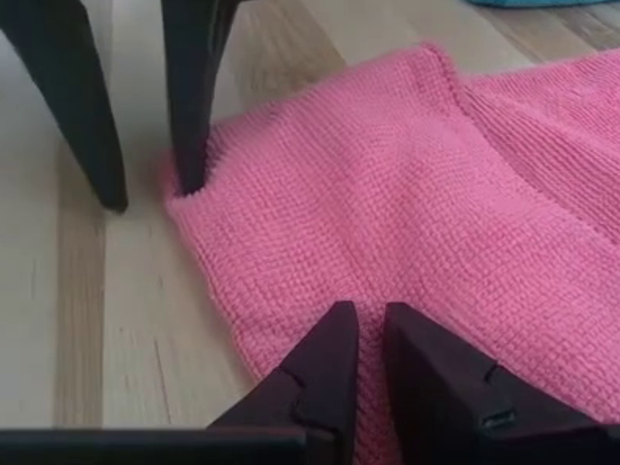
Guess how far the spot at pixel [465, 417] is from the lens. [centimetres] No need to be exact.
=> It's roughly 6 cm from the lens.
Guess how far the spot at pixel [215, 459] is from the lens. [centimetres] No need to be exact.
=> About 4 cm from the camera.
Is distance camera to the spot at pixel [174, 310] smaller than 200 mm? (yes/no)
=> yes
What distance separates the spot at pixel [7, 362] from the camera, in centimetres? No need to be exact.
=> I'd estimate 12 cm.
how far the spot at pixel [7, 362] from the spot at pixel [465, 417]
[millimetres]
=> ~105 mm
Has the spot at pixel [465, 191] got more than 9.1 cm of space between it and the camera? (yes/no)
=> yes
